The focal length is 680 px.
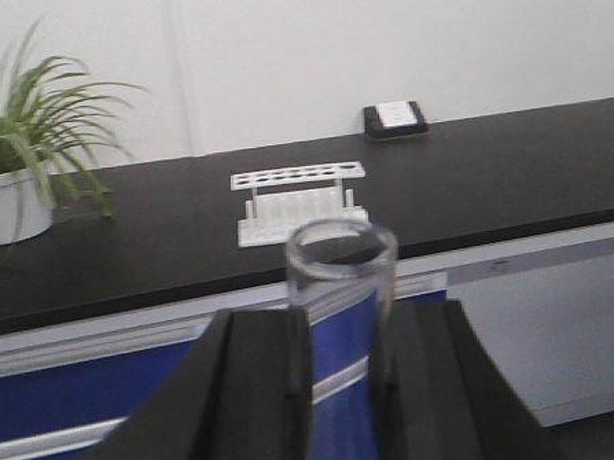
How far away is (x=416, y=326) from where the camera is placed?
0.333 feet

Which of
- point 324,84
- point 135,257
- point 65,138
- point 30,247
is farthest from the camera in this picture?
point 324,84

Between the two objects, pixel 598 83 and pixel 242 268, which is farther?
pixel 598 83

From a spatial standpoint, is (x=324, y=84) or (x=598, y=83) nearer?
(x=324, y=84)

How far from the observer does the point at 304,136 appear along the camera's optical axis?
1708mm

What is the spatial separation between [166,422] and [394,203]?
1.159 meters

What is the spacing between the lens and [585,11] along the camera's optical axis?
174.0cm

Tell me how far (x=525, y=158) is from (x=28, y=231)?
3.197 ft

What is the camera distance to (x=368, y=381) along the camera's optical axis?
101 mm

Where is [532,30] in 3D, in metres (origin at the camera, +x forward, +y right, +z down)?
(1.732, 0.591, -0.522)

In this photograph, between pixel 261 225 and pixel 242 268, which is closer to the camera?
pixel 242 268

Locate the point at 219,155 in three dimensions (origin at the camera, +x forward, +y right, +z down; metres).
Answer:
(1.635, -0.212, -0.179)

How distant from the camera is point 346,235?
115 mm

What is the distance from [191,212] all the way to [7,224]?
309mm

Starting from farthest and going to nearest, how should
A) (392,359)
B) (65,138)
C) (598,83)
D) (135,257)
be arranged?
(598,83) > (65,138) > (135,257) > (392,359)

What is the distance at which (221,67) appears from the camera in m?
1.601

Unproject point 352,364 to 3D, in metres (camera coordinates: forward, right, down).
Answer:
(0.103, 0.007, 0.020)

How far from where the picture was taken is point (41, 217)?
1.231 metres

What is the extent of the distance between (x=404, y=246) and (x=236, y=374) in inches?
38.15

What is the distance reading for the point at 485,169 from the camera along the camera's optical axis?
1.357m

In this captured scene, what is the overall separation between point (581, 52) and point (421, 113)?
0.496 m

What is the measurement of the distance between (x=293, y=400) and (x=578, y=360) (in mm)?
1788

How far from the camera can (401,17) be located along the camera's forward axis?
5.421 ft
